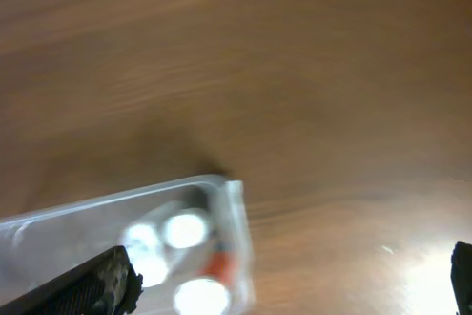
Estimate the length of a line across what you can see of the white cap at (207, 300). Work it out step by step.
Physical span ~ 4.3 cm
Edge pixels: (174, 300), (230, 300)
Span in the image = 230 - 174 = 56 px
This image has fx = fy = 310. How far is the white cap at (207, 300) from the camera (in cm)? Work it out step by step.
Depth = focal length * physical span / span in the image = 310 * 4.3 / 56 = 23.8 cm
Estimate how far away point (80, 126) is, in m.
0.38
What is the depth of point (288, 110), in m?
0.36
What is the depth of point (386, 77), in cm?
35.5
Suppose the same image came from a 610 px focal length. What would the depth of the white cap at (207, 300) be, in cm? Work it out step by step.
Depth = focal length * physical span / span in the image = 610 * 4.3 / 56 = 46.8 cm
